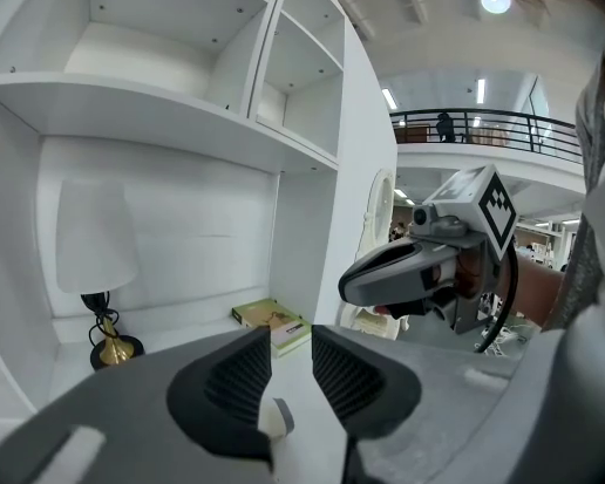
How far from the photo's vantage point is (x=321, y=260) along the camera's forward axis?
508mm

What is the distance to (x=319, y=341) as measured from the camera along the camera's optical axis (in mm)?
97

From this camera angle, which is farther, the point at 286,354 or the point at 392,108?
the point at 392,108

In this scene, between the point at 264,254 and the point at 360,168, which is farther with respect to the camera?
the point at 360,168

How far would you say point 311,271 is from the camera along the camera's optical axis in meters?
0.534

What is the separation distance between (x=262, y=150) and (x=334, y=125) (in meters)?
0.231

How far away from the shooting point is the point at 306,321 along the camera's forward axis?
548 mm

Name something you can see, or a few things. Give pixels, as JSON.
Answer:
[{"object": "grey band", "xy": [277, 418]}]

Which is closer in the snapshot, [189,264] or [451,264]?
[451,264]

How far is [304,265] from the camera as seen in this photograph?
551 mm

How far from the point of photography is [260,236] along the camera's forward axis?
24.19 inches

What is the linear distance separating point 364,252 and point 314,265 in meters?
0.894

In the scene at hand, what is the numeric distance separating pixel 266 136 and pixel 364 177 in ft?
3.374

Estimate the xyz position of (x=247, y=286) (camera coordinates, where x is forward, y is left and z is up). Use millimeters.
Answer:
(610, 196, -163)

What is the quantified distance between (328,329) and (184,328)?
513 mm

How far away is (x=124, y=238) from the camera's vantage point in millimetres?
218

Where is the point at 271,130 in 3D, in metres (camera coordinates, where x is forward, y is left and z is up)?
(0.278, 0.052, 0.198)

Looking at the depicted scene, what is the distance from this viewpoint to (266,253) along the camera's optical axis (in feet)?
2.130
